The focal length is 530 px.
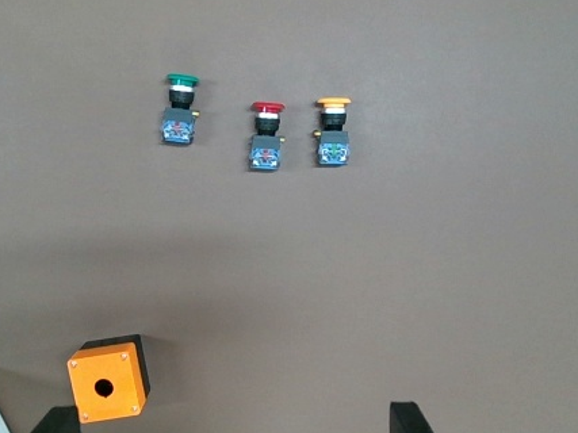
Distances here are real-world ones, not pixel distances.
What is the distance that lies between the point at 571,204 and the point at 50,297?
25.84 inches

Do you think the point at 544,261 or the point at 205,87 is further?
the point at 544,261

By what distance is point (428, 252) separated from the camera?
0.656 metres

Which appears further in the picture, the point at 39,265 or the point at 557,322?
the point at 557,322

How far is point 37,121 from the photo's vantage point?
2.010ft

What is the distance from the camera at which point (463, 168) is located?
0.646m

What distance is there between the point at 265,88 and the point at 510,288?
0.394 meters

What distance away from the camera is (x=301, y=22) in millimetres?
616

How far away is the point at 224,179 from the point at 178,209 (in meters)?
0.067

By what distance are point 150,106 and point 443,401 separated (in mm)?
523

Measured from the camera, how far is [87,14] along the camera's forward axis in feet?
1.974

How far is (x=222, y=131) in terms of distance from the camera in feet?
2.054

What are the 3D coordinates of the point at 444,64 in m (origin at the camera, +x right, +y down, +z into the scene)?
(0.185, -0.181, 0.630)

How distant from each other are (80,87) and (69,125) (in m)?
0.047

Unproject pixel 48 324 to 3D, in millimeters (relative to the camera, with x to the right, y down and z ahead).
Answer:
(-301, 135, 640)

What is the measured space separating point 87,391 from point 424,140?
494 millimetres

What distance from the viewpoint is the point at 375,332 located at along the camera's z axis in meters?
0.664

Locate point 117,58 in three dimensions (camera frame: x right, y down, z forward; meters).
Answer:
(-0.202, -0.186, 0.610)

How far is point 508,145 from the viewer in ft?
2.118

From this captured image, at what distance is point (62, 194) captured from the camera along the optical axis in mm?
624

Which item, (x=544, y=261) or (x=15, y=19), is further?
(x=544, y=261)
